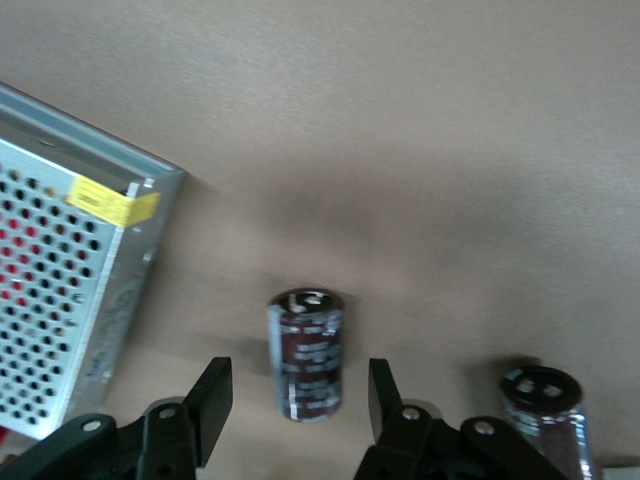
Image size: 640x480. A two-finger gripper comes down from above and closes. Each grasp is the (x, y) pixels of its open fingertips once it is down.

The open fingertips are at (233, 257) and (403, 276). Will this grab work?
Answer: No

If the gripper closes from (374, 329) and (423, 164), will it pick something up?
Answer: No

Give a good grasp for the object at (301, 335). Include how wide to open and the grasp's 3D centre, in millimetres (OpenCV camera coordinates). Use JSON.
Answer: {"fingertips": [[250, 340], [365, 342]], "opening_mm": 49, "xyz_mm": [-7, 42, 166]}

